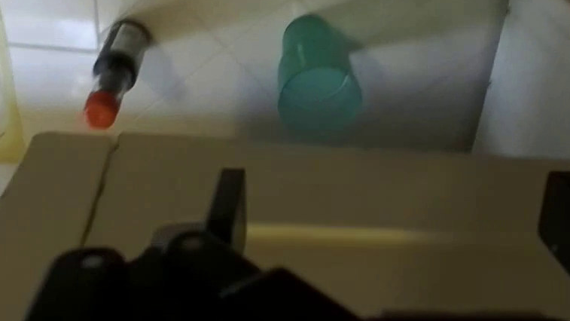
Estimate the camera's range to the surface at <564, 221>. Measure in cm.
It's roughly 14.9 cm from the lens.

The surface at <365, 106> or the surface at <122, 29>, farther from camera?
My answer is the surface at <365, 106>.

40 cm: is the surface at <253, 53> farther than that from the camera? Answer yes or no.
yes

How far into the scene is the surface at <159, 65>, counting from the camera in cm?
Depth: 66.7 cm.

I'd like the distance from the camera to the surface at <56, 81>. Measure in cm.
I'd say 67.9 cm.

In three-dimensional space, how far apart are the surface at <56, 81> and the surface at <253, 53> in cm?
About 24.6 cm, straight-line.

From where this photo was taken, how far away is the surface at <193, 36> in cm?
64.6 cm, roughly.

